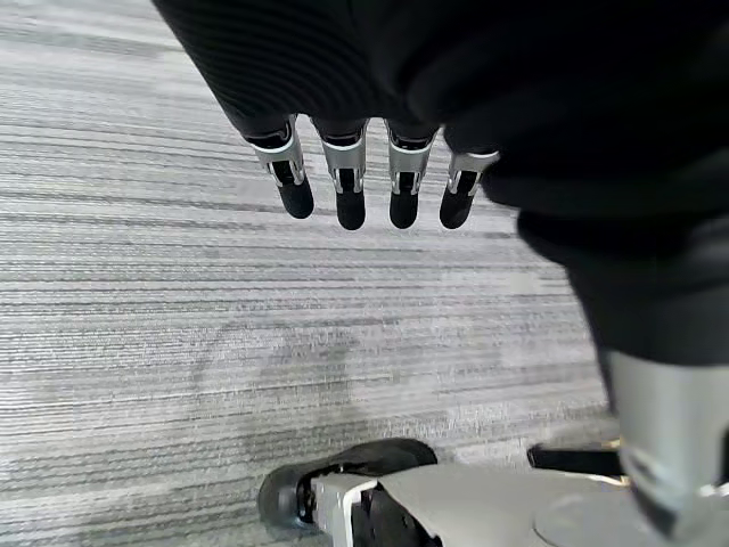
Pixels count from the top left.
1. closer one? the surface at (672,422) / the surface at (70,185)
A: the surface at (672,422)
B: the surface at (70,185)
A
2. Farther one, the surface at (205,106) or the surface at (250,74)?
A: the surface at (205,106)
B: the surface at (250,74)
A
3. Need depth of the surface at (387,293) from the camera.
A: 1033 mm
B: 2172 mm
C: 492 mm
C
